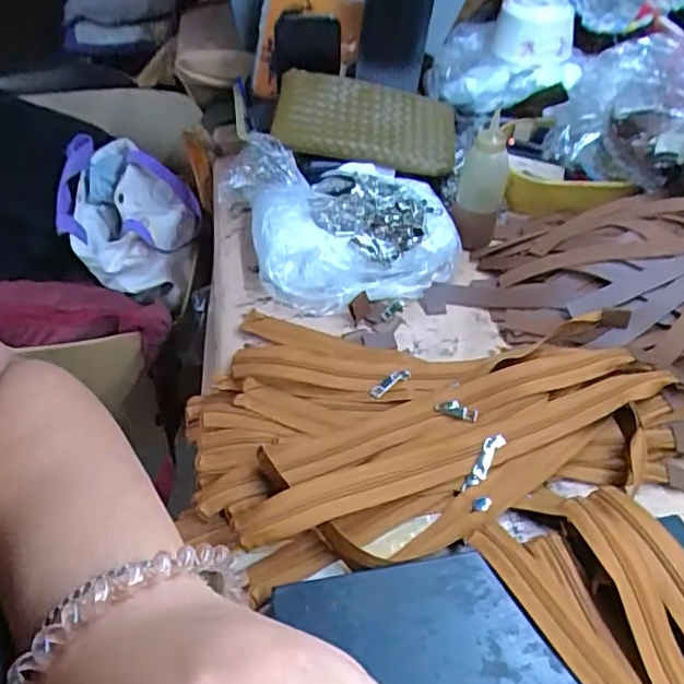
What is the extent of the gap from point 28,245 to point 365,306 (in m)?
0.494

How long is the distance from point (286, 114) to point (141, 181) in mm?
260

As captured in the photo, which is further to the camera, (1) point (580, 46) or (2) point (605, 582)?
(1) point (580, 46)

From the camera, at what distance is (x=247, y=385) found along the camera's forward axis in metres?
0.524

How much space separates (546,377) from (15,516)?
1.333 feet

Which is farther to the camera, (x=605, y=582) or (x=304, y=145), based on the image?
(x=304, y=145)

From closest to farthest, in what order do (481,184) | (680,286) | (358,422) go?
(358,422), (680,286), (481,184)

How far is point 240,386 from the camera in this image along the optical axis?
0.528 meters

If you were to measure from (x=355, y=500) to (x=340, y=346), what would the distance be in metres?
0.167

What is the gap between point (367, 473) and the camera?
451mm

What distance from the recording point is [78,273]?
0.800 meters

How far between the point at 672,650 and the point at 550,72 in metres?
0.646

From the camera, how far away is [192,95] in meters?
0.873

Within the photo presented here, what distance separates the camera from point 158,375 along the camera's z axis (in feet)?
2.434

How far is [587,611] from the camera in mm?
390

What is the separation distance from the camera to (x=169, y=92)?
917 millimetres

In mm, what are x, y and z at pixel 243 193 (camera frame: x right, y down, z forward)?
(-109, -162, 679)

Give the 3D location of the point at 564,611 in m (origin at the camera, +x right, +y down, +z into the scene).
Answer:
(0.141, 0.171, 0.393)

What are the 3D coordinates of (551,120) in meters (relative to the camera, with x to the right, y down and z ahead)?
(0.264, -0.279, 0.780)

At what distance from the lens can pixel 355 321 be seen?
23.49 inches

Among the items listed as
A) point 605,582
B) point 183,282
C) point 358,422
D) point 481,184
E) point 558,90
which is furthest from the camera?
point 183,282

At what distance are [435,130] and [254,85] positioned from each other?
0.871ft

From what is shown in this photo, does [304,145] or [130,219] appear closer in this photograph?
[304,145]
